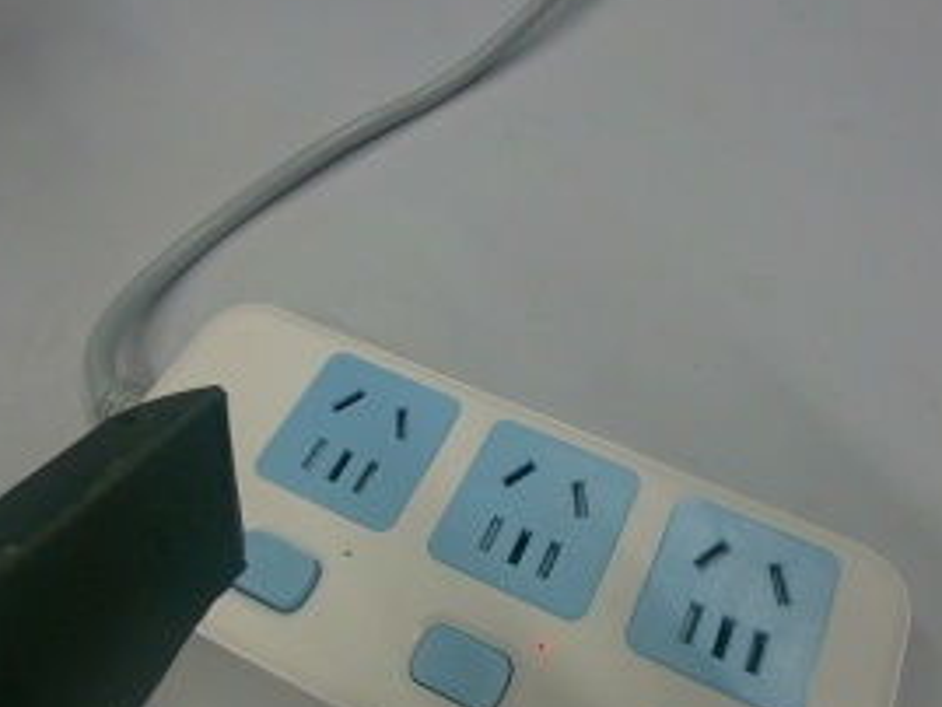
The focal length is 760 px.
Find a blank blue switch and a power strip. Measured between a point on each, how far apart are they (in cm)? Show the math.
Blank blue switch: at (460, 666), depth ≈ 13.8 cm
Power strip: at (583, 621), depth ≈ 14.2 cm
Offset across the image ≈ 2.4 cm
Depth offset = 14.2 − 13.8 = 0.4 cm
Straight-line distance = √(offset across the image² + depth offset²) = √(2.4² + 0.4²) = 2.4 cm
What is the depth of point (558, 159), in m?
0.251
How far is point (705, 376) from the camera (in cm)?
20.6
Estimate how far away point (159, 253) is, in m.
0.230
